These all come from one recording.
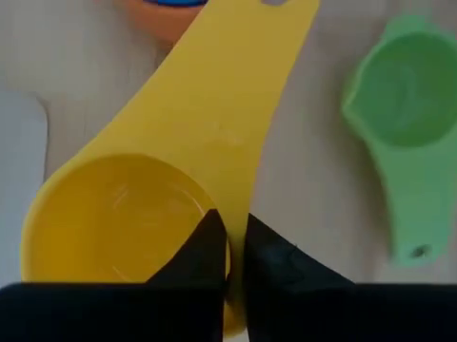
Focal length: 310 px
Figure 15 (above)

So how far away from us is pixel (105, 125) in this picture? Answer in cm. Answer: 17.5cm or so.
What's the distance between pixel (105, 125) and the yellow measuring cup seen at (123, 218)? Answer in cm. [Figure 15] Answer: 7.8cm
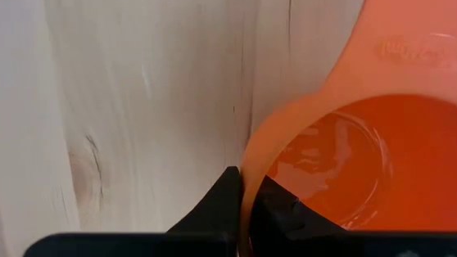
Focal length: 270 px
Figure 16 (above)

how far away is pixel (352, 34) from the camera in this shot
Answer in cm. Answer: Roughly 12.5cm.
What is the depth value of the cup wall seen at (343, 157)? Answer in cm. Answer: The depth is 12.6cm.
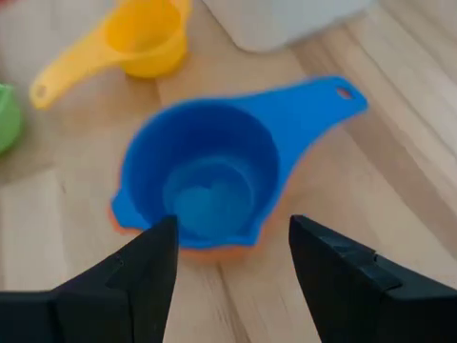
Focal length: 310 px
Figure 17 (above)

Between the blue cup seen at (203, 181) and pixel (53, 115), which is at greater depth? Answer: Pixel (53, 115) is further.
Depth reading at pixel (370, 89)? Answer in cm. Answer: Estimated at 23.6cm.
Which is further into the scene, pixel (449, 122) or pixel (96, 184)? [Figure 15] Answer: I think pixel (449, 122).
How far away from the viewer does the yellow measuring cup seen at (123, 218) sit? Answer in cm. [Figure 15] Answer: Maybe 11.9cm.
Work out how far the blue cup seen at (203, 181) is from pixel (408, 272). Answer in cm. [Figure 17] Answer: It's about 14.8cm.
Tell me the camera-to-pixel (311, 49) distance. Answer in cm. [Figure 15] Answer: Roughly 18.2cm from the viewpoint.
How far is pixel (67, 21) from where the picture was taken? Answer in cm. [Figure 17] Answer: The camera is 29.9cm from pixel (67, 21).
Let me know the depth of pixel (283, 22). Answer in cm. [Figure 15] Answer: Roughly 11.7cm.
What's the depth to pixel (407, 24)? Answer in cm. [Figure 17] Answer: Roughly 26.1cm.
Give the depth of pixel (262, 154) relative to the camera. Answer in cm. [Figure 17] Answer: 18.4cm.
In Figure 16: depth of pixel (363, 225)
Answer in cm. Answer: Roughly 12.8cm.
